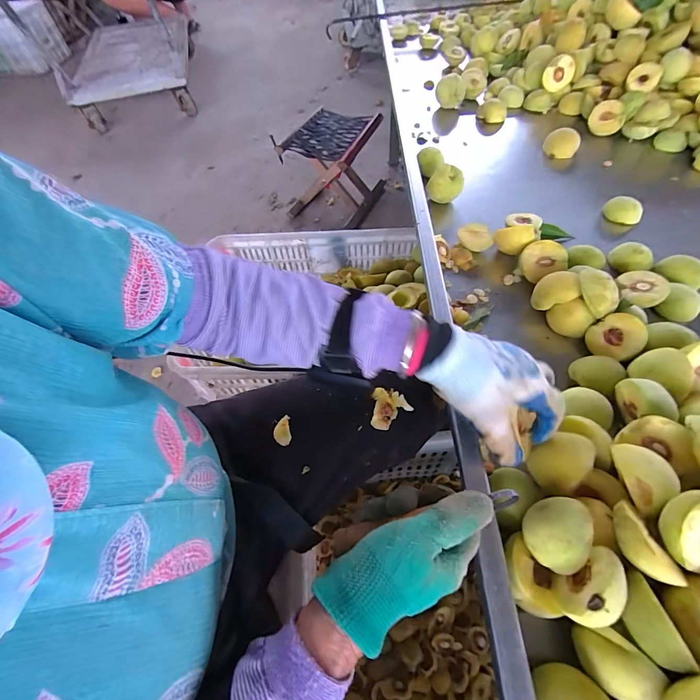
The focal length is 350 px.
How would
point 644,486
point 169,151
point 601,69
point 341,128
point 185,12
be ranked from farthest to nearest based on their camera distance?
point 185,12 → point 169,151 → point 341,128 → point 601,69 → point 644,486

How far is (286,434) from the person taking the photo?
1.280 feet

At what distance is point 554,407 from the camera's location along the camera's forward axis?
282 millimetres

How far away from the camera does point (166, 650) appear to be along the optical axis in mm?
197

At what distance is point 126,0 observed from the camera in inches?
69.85

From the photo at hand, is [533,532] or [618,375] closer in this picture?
[533,532]

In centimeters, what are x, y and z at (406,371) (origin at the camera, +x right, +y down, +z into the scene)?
(4.8, 1.8, 29.3)

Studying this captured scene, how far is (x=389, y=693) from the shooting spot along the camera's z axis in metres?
0.459

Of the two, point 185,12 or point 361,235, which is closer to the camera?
point 361,235

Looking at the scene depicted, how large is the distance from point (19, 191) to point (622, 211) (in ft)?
2.302

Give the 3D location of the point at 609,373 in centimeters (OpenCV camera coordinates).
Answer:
(28.4, 2.5, 38.1)

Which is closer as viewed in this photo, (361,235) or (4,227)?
(4,227)

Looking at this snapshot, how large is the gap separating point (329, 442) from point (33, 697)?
27.3 cm

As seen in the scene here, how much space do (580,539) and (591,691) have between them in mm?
97

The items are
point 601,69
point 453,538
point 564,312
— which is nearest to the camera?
point 453,538

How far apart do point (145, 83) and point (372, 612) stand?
6.774ft

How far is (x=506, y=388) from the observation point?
0.268m

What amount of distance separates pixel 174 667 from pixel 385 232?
0.676 m

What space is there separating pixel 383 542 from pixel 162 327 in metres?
0.203

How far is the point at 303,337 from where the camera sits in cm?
28.4

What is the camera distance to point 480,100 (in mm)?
768

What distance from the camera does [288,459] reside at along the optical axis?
15.48 inches

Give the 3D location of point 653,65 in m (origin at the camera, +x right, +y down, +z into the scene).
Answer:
(0.561, -0.526, 0.645)
